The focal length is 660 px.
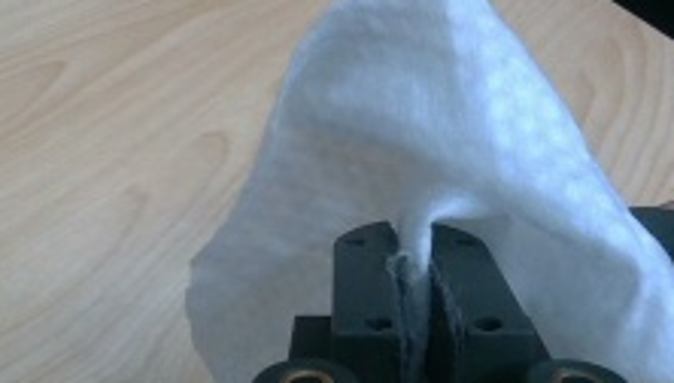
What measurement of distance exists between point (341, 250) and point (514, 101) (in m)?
0.03

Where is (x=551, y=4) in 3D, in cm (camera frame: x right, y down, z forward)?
(12.4, -10.7, 39.2)

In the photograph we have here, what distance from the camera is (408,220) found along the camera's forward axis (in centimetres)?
10.5

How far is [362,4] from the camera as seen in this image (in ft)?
0.36

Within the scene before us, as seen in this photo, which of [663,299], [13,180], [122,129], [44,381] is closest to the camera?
[663,299]

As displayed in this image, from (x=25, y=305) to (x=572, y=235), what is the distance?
0.16m

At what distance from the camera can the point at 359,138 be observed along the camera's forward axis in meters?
0.11

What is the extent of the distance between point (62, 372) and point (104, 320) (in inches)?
0.77

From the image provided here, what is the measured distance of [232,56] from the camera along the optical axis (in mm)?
284

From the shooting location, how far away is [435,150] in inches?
4.02

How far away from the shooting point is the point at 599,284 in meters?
0.10

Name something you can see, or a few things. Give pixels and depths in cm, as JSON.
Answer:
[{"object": "wipe", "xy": [429, 141], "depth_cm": 10.2}]

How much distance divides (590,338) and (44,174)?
0.18 meters

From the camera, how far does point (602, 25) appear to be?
0.40 meters

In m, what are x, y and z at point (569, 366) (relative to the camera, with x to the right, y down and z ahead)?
(0.026, 0.020, 0.072)

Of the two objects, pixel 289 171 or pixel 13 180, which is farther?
pixel 13 180

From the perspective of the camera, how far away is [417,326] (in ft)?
0.30

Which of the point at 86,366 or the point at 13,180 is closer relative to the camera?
the point at 86,366
